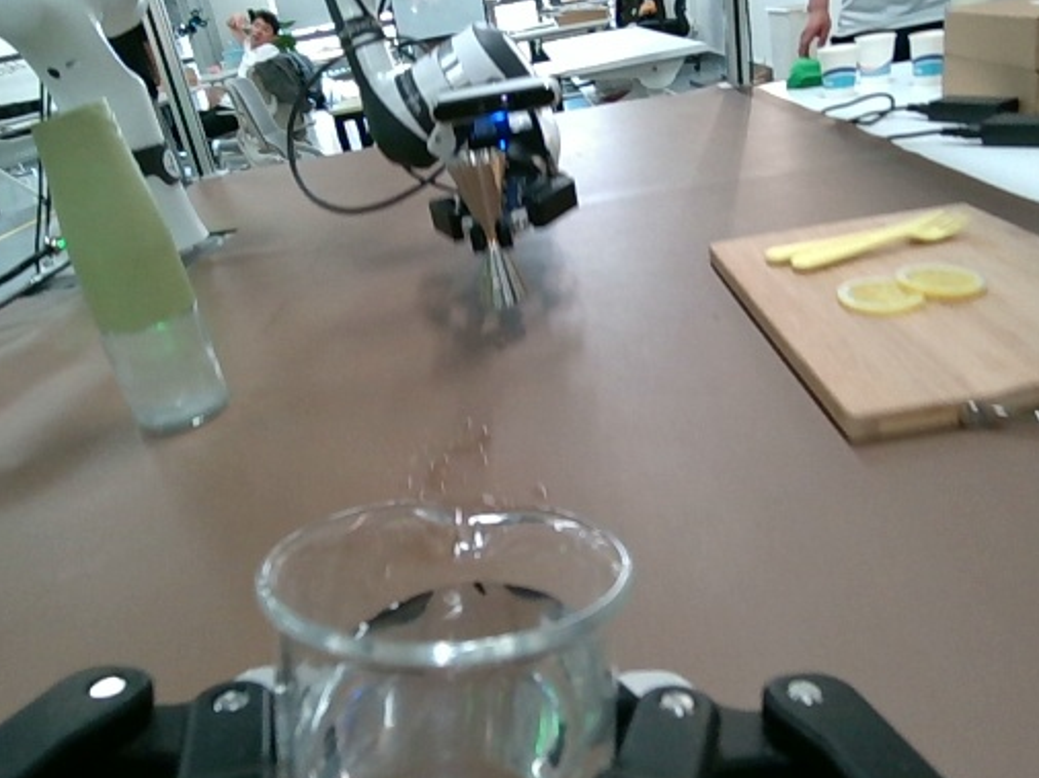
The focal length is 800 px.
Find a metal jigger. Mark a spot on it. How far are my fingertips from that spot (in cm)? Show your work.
Where the fingertips would meet: pixel (478, 633), depth ≈ 16.4 cm
Metal jigger: pixel (477, 171), depth ≈ 61.2 cm
Forward = object depth - fingertip depth = 61.2 - 16.4 = 44.8 cm
Right of the fingertips ≈ -3.1 cm
Down from the fingertips ≈ -19.3 cm
Distance = √(forward² + right² + down²) = √(44.8² + (-3.1)² + (-19.3)²) = 48.9 cm
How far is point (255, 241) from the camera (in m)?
1.107
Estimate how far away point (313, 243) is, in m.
1.044
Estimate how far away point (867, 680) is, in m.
0.298
